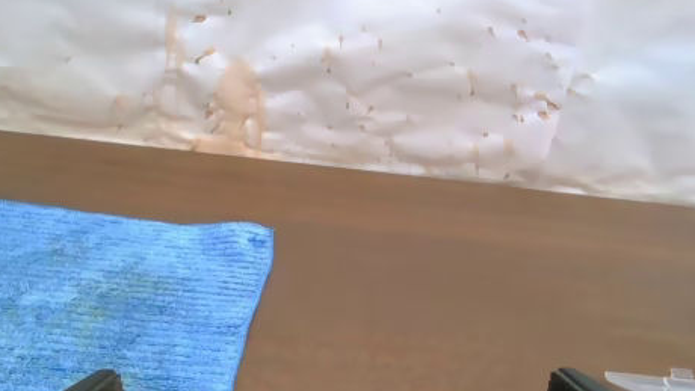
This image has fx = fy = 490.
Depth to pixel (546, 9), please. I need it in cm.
55.6 cm

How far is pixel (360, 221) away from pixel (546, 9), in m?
0.312 m

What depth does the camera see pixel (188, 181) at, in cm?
53.2 cm

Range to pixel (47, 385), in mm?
273 mm

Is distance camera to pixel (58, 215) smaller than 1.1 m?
yes

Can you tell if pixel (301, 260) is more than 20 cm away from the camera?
yes

